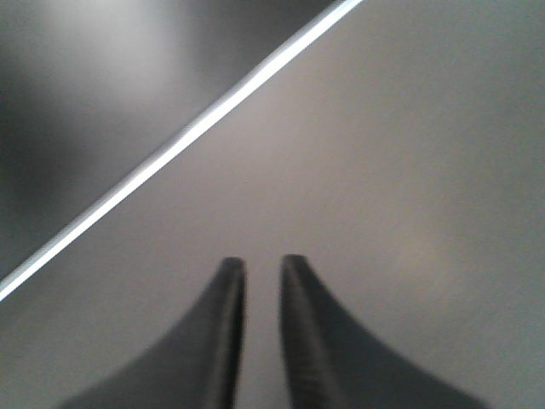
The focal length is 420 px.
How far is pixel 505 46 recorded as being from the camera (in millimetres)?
453

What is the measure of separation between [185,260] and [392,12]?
0.38m

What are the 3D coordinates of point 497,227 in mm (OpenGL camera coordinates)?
(216, -39, -391)

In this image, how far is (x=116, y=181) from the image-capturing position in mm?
521

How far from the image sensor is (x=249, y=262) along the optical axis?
1.512 ft

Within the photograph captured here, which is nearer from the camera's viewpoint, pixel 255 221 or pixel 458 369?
pixel 458 369

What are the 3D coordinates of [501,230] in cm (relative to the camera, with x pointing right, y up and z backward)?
(21.8, -4.2, -38.8)

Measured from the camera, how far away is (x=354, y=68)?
1.636ft

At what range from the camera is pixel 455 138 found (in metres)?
0.43

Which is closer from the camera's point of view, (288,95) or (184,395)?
(184,395)

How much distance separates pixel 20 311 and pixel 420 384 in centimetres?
49.8

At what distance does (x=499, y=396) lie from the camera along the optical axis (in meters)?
0.33

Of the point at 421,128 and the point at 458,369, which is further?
the point at 421,128

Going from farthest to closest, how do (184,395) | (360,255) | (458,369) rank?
(360,255)
(458,369)
(184,395)

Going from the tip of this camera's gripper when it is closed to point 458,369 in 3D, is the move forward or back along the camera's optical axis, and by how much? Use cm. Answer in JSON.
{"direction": "forward", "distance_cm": 23.1}

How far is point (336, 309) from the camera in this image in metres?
0.09

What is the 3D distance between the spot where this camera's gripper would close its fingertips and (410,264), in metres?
0.31

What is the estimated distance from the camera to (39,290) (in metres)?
0.47

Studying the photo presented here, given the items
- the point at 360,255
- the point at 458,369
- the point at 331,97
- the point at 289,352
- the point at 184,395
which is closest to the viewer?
the point at 184,395

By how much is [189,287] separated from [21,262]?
21.9 cm

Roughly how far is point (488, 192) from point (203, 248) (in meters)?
0.29

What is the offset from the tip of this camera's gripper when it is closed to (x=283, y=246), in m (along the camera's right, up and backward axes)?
(0.022, -0.033, -0.313)

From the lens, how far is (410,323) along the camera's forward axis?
37.2 cm

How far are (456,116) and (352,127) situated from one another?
0.345ft

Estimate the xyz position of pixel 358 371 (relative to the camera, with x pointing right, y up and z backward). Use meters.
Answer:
(0.015, -0.029, -0.066)

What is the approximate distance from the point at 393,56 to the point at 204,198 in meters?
0.27

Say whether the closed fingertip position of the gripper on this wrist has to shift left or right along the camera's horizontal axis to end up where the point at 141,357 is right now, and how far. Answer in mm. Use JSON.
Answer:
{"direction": "left", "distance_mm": 20}
